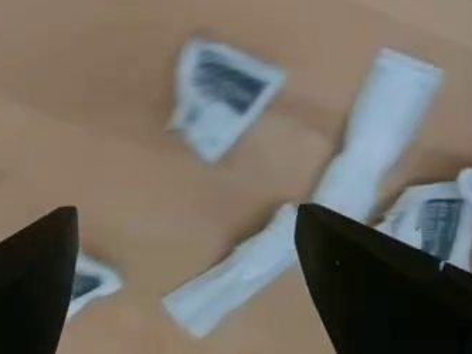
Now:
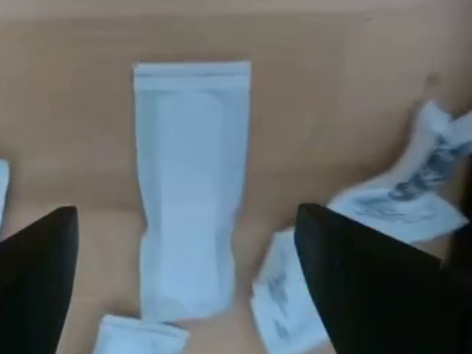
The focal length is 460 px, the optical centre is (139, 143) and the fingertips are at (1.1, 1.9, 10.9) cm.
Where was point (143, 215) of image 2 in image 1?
[340, 144]
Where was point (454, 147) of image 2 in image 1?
out of view
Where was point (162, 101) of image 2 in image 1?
[387, 75]
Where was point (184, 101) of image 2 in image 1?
[400, 80]
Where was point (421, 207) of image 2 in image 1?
out of view
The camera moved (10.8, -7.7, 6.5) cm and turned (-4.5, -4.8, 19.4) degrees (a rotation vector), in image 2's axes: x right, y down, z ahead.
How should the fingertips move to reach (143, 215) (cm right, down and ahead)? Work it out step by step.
In image 1: (340, 144)
Lens distortion: small
Corrected for the turn = (340, 144) rotated by (4.5, 4.8, -19.4) degrees = (371, 31)
Parallax in x = 371 - 143 = 228 px
Pixels from centre = 371 - 139 = 232 px
Depth = (focal length * move right - pixels from centre * move ahead) / parallax = (460 * 10.8 - 232 * 6.5) / 228 = (4968 - 1508) / 228 = 3460 / 228 = 15.2 cm
Right of the camera = (x - centre x) * depth / focal length = (143 - 139) * 15.2 / 460 = 0.1 cm
Down from the camera = (y - centre y) * depth / focal length = (215 - 143) * 15.2 / 460 = 2.4 cm
From the fingertips = (right, down, depth) - fingertips = (0.1, 2.4, 15.2) - (1.1, 1.9, 10.9) = (-1.0, 0.5, 4.3) cm
If I closed now, would that point be between the fingertips? no
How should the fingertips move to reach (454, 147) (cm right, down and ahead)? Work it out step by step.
In image 1: out of view, so can't triangulate
Depth ≈ 14.3 cm
Right of the camera = (x - centre x) * depth / focal length = (454 - 139) * 14.3 / 460 = 9.8 cm
Down from the camera = (y - centre y) * depth / focal length = (147 - 143) * 14.3 / 460 = 0.1 cm
From the fingertips = (right, down, depth) - fingertips = (9.8, 0.1, 14.3) - (1.1, 1.9, 10.9) = (8.7, -1.8, 3.4) cm
If I closed now, would that point be between the fingertips? no
